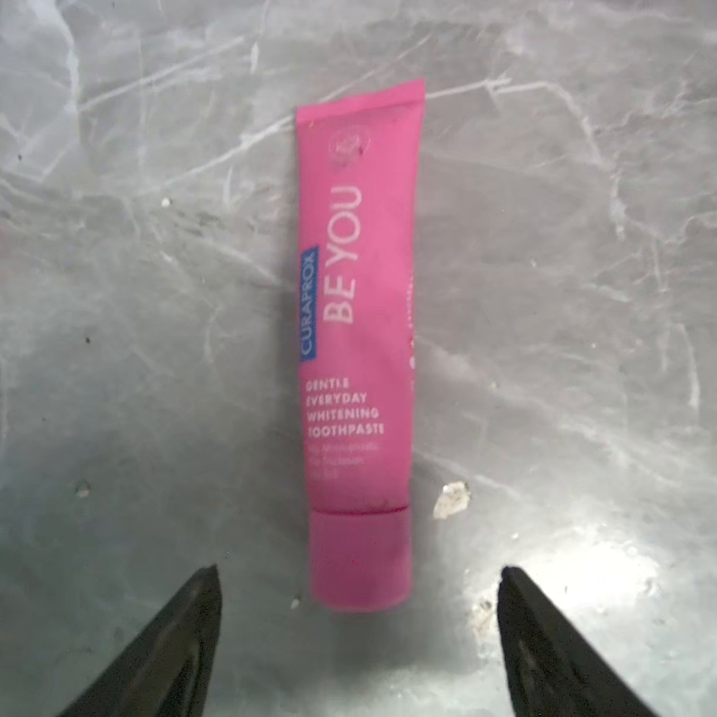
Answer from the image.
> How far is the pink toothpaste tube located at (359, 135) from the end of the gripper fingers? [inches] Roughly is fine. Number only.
5
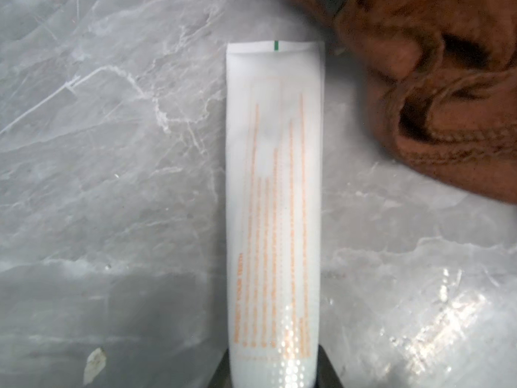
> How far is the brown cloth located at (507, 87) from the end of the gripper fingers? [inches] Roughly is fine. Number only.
5
